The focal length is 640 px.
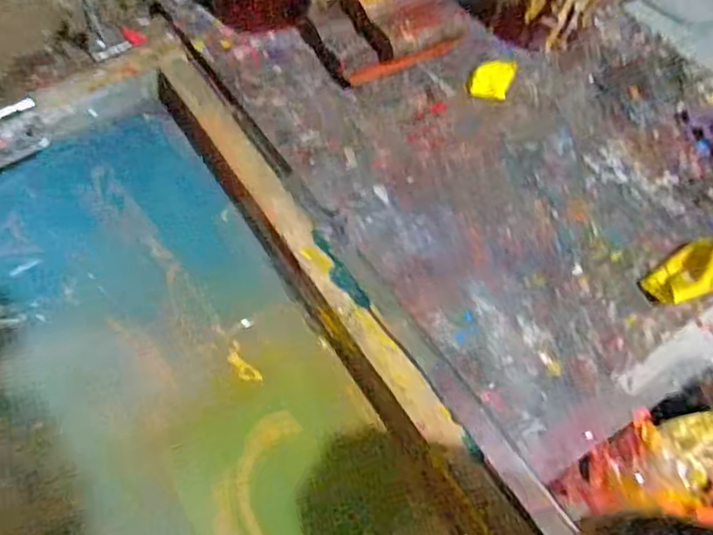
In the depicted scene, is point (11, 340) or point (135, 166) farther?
point (135, 166)

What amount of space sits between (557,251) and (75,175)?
413 mm

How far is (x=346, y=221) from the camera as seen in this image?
541 mm

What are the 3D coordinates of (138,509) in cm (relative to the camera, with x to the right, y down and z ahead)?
(-14.7, 15.9, 42.6)

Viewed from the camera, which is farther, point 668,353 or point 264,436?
point 668,353

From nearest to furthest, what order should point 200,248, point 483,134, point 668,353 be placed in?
point 200,248 → point 483,134 → point 668,353

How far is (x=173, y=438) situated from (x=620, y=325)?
13.75 inches

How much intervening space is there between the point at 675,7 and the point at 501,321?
1438mm

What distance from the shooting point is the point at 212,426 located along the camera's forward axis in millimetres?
454

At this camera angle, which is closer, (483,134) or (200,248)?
(200,248)

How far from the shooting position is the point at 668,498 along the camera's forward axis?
0.868m

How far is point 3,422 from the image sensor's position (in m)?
0.430

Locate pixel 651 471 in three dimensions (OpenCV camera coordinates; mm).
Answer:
(362, 251, 881)

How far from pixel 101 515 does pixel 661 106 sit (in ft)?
1.957

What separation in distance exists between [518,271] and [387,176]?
0.444 feet

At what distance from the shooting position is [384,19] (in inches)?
23.05

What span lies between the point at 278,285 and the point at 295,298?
0.059 ft

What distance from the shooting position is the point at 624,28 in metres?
0.673

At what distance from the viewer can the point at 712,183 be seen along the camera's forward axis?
60.4 centimetres

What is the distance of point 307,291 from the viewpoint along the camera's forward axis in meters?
0.485

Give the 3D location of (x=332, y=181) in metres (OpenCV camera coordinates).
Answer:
(-0.023, -0.077, 0.558)

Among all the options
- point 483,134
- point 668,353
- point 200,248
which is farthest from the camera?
point 668,353

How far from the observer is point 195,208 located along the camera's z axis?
20.90 inches
